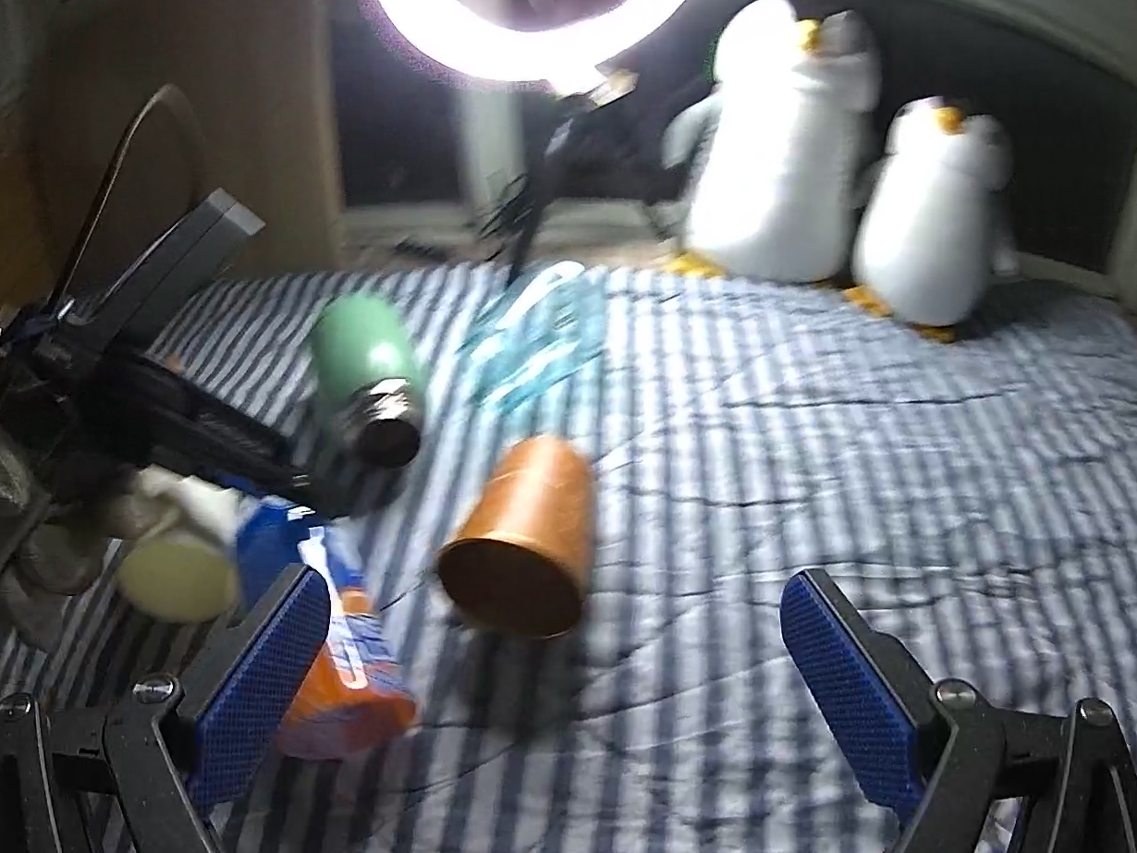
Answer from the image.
Moving sideways at a steady speed, the green flask would exit the picture quickest by heading which way, right or left? -> left
Which side should I shove the green flask from, left or right, so it slides out of the frame across the closer side edge? -> right
